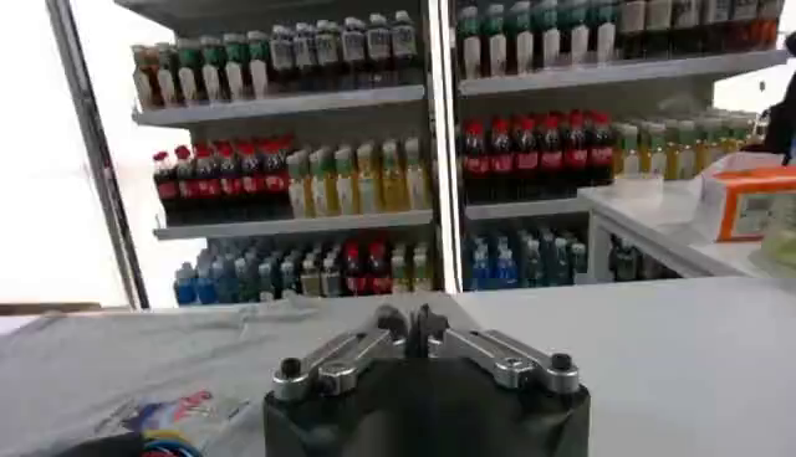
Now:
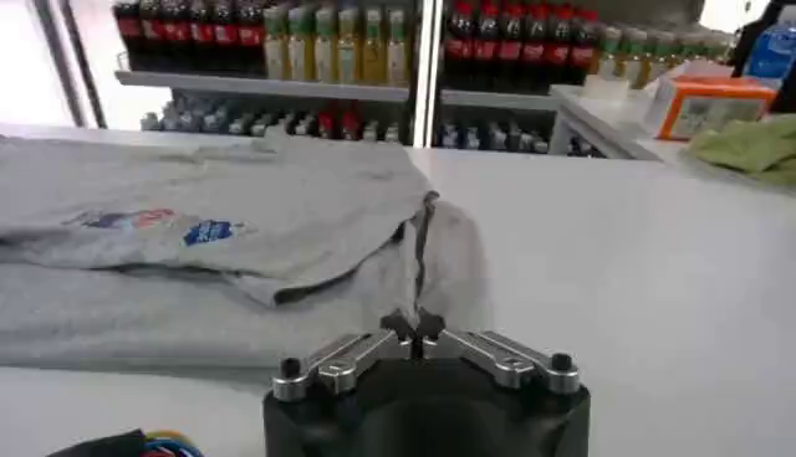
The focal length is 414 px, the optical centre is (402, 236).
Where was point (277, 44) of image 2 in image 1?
[301, 186]
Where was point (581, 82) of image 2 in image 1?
[609, 182]
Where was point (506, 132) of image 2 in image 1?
[538, 238]
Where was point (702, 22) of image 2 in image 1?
[716, 105]
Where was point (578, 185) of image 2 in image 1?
[647, 325]
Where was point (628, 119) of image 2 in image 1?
[675, 220]
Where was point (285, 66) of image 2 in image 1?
[309, 205]
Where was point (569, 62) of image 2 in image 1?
[590, 163]
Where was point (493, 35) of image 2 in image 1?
[508, 149]
